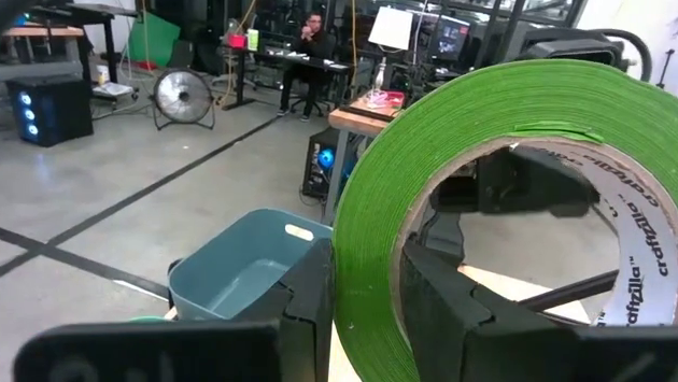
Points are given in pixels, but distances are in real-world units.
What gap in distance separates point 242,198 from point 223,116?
1.878 m

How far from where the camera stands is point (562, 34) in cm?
27.0

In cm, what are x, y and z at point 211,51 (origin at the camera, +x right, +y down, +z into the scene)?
(-177.8, -195.1, 485.4)

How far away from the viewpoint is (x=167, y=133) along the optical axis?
3.320 metres

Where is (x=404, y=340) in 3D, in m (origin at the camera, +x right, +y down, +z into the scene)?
(0.019, 0.044, 0.102)

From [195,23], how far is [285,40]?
1.681 m

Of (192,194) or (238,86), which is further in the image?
(238,86)

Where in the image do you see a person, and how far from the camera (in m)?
[312, 24], 3.719 m

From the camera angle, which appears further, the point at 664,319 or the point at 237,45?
the point at 237,45

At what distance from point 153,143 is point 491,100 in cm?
344.4

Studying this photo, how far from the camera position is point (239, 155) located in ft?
10.229

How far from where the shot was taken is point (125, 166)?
263.5cm

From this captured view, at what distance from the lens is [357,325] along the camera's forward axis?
0.102m

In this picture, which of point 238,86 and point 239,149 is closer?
point 239,149

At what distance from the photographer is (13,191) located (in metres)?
2.138

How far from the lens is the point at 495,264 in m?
2.137

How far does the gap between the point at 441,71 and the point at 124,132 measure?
9.556ft

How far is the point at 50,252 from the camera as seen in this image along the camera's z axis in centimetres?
172.7
